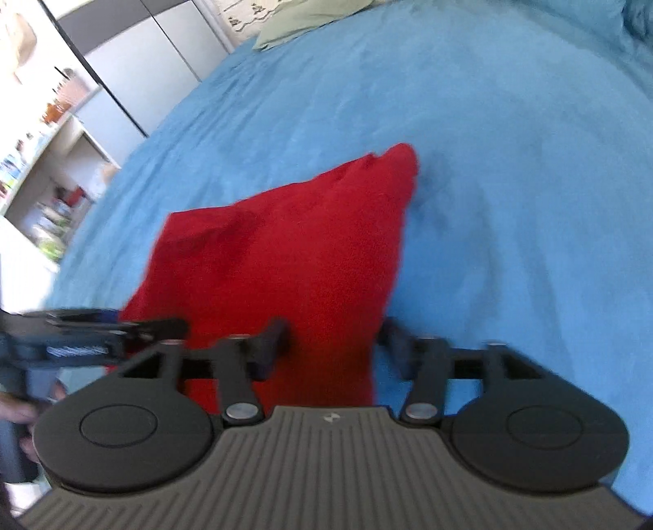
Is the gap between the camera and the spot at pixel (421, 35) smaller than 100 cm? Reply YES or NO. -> YES
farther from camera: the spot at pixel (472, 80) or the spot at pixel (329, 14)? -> spot at pixel (329, 14)
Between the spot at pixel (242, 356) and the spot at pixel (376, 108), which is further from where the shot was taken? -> spot at pixel (376, 108)
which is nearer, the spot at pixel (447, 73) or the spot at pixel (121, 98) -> spot at pixel (447, 73)
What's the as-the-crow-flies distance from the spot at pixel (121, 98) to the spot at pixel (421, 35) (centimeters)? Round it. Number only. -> 116
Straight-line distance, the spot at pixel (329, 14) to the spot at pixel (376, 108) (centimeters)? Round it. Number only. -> 90
